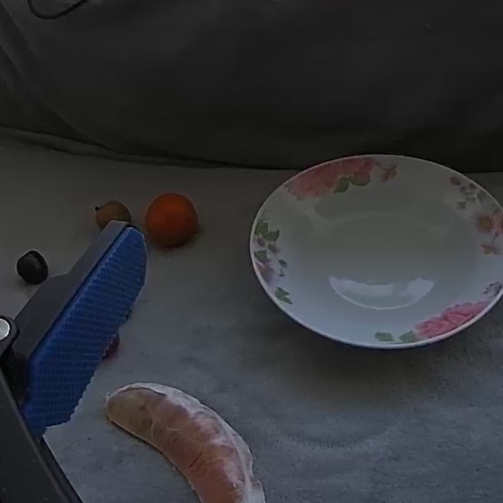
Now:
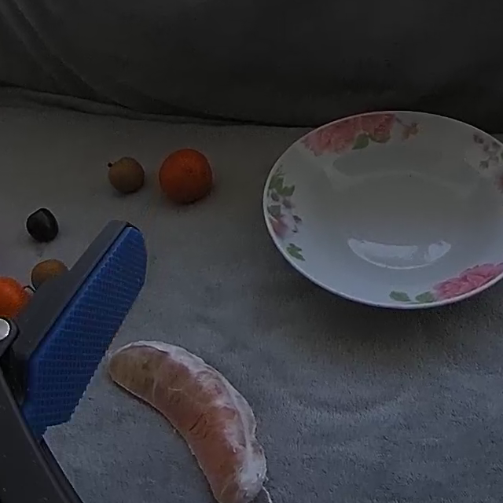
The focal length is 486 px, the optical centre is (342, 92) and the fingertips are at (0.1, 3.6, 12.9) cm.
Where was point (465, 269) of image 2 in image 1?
[446, 308]
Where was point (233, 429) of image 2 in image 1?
[232, 466]
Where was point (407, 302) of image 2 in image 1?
[391, 342]
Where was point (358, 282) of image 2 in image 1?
[344, 323]
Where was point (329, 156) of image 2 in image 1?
[311, 201]
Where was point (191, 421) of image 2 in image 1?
[190, 459]
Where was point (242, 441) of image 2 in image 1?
[241, 477]
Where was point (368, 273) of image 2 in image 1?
[353, 314]
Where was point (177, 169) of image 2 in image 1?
[162, 214]
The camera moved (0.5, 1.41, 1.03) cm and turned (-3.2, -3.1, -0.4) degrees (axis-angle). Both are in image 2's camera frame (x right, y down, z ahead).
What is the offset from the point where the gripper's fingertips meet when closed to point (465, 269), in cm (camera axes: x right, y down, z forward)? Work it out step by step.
Same point in image 1: (446, 308)
Lens distortion: too large to triangulate
Depth ≈ 26.3 cm
Right of the camera ≈ 7.2 cm
Down from the camera ≈ 10.3 cm
From the fingertips = (right, down, depth) - fingertips = (7.2, 10.3, 26.3) - (0.1, 3.6, 12.9) = (7.1, 6.7, 13.4) cm
Is that point where the fingertips would close? no
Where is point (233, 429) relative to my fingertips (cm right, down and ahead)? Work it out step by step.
Same point in image 1: (232, 466)
Lens distortion: too large to triangulate
Depth ≈ 17.5 cm
Right of the camera ≈ -4.9 cm
Down from the camera ≈ 15.1 cm
From the fingertips = (right, down, depth) - fingertips = (-4.9, 15.1, 17.5) - (0.1, 3.6, 12.9) = (-5.0, 11.5, 4.6) cm
Is that point where the fingertips would close? no
